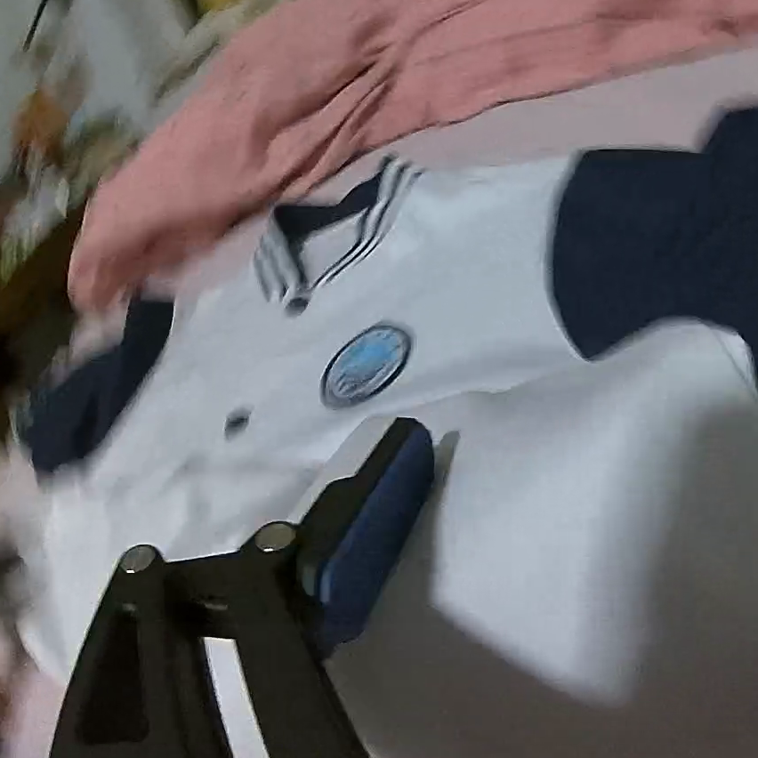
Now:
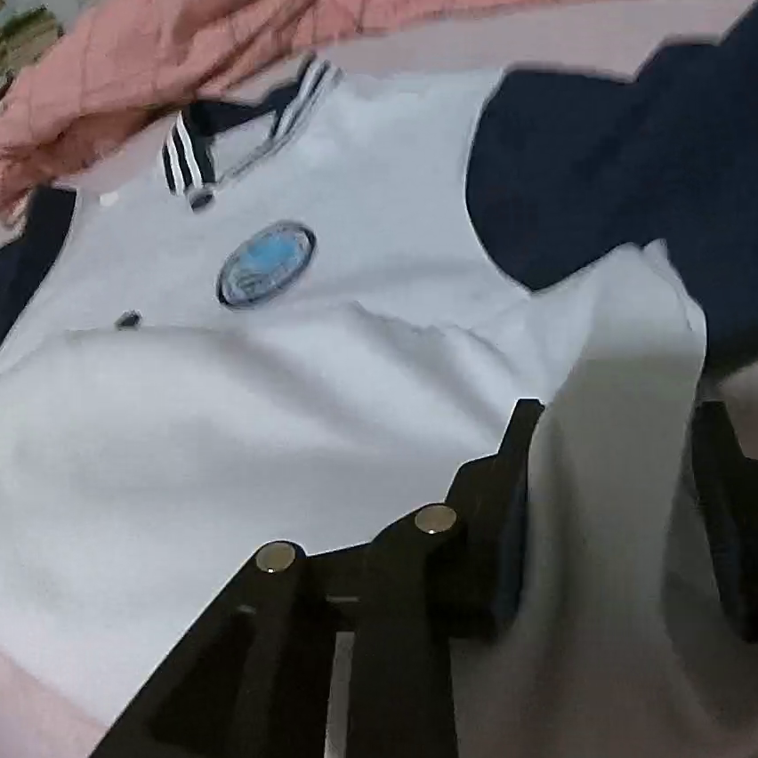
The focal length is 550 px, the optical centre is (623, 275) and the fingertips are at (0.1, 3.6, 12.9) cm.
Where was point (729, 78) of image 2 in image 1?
out of view
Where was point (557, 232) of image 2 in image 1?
[642, 312]
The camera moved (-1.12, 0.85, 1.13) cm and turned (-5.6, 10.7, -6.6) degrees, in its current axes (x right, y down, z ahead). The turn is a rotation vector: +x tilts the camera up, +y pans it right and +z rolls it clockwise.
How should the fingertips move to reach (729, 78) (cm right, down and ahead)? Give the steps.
In image 1: out of view, so can't triangulate
Depth by eye: about 20.1 cm
Right of the camera: about 4.1 cm
Down from the camera: about -7.6 cm
From the fingertips = (right, down, depth) - fingertips = (4.1, -7.6, 20.1) - (0.1, 3.6, 12.9) = (4.0, -11.2, 7.2) cm
Is that point where the fingertips would close? no
